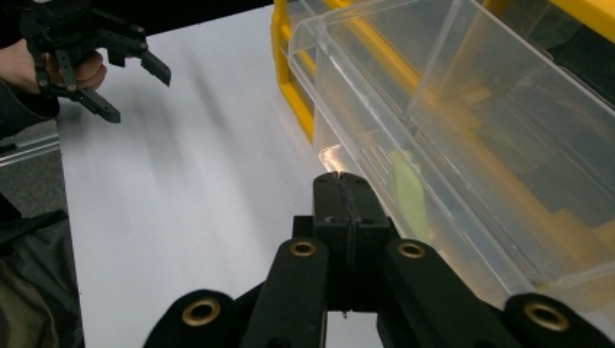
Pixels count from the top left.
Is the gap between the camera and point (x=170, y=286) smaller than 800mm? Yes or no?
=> Yes
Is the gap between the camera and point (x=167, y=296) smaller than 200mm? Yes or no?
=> No
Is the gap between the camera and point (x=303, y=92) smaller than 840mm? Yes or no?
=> Yes
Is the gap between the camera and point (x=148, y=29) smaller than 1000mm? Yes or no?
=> Yes
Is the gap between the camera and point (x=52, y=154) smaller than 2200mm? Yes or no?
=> Yes
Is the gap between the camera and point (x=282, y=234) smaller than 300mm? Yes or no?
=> No
